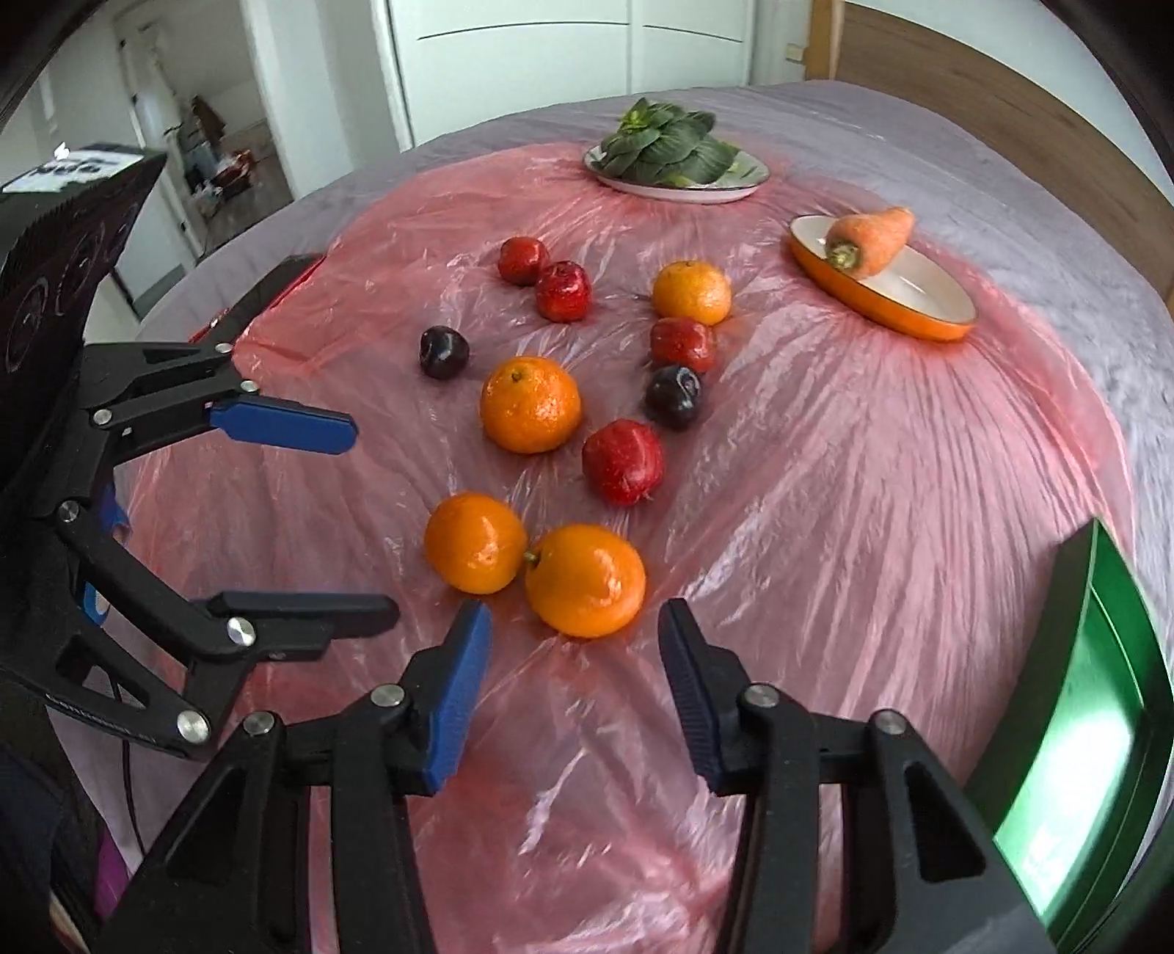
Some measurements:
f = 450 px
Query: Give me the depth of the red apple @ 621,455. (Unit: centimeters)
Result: 17.1 centimeters
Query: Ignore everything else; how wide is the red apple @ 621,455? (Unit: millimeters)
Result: 32 millimeters
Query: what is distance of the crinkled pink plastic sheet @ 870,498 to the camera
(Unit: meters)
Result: 0.161 meters
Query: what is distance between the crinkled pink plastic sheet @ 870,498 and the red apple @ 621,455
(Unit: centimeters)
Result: 10.9 centimeters
